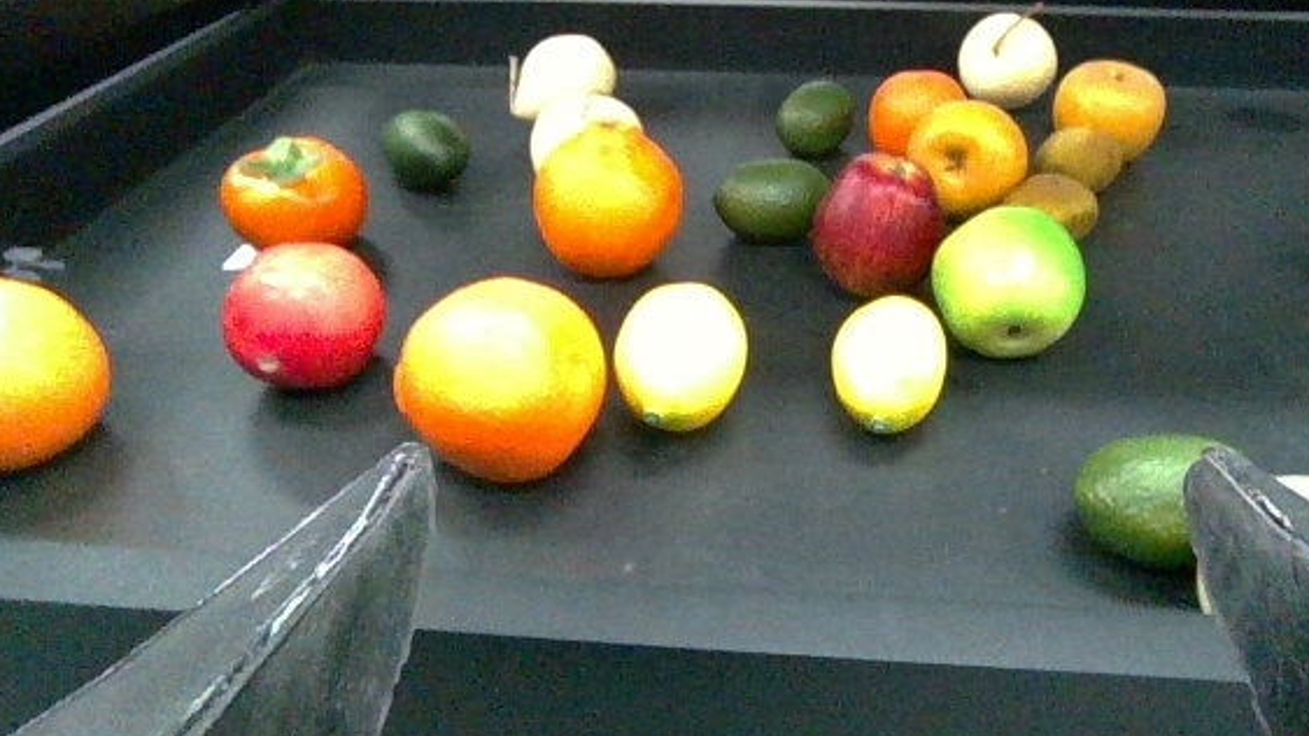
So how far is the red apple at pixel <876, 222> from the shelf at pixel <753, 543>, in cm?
Roughly 23.1 centimeters

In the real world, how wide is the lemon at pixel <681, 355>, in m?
Roughly 0.071 meters

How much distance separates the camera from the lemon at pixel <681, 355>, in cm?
Roughly 47.1 centimeters

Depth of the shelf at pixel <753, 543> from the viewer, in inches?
Roughly 16.7 inches

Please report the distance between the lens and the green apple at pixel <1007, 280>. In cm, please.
Roughly 51.9 centimeters

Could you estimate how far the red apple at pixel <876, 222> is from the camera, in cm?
Roughly 57.5 centimeters

